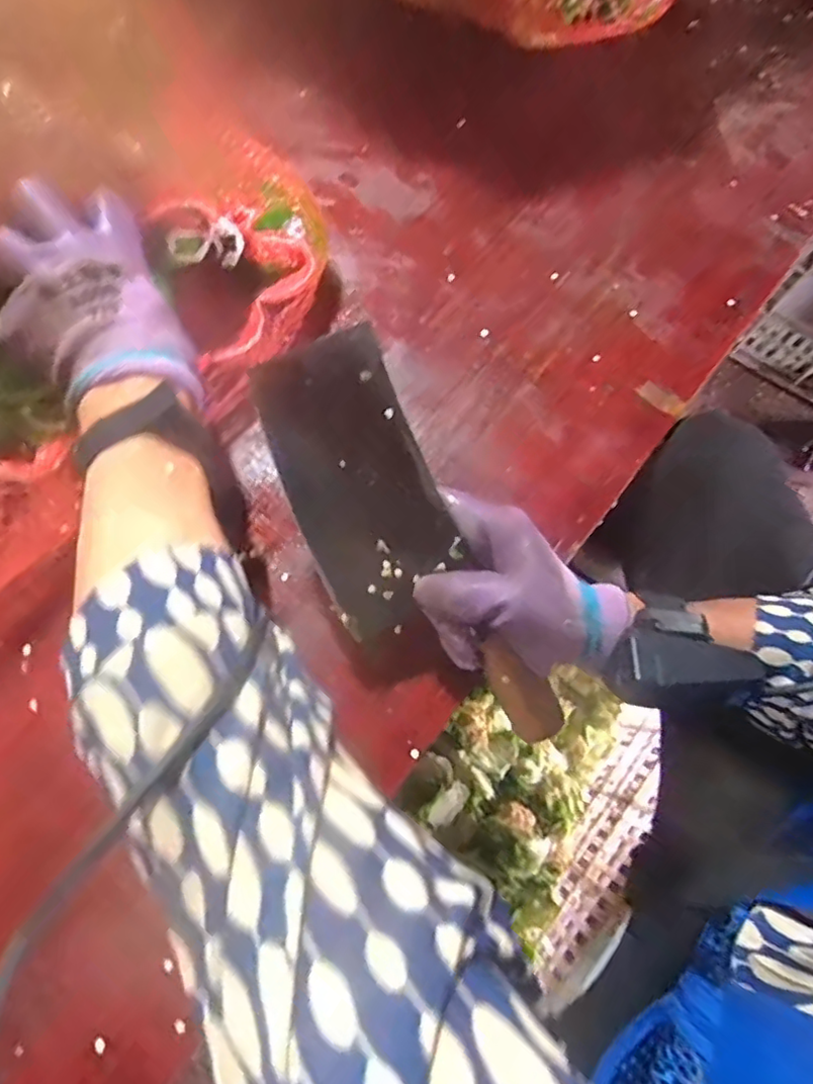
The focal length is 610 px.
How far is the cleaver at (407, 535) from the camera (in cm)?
32.9
